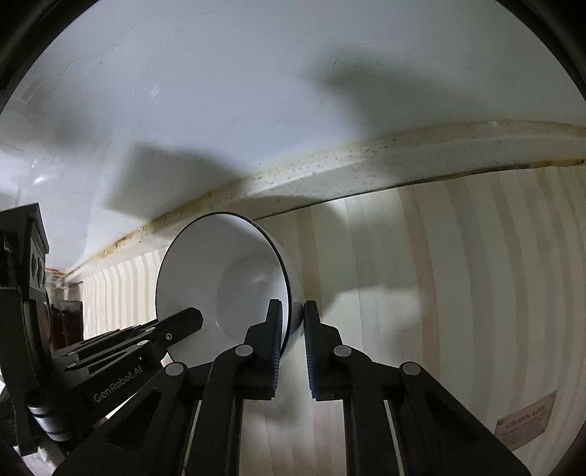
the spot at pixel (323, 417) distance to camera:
13.5 cm
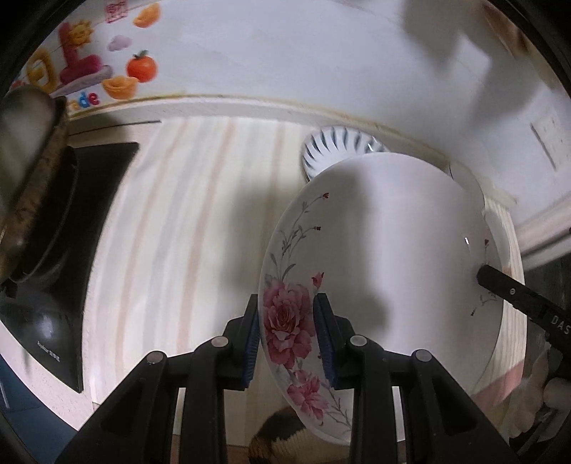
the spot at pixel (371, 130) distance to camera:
37.1 cm
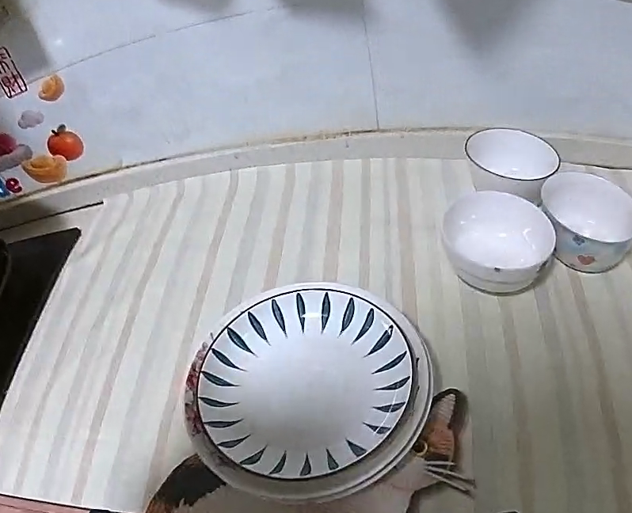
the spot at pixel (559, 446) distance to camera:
35.5 cm
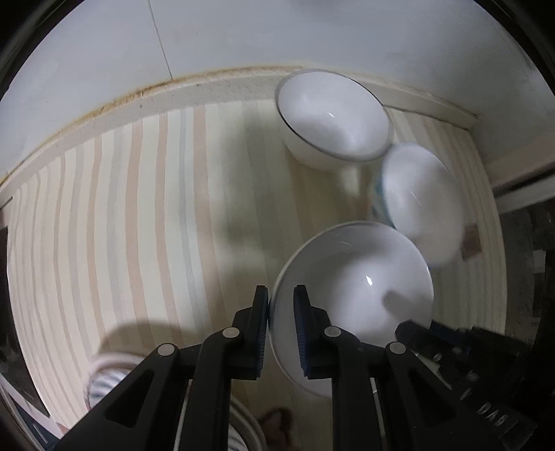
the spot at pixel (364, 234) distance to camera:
13.6 cm
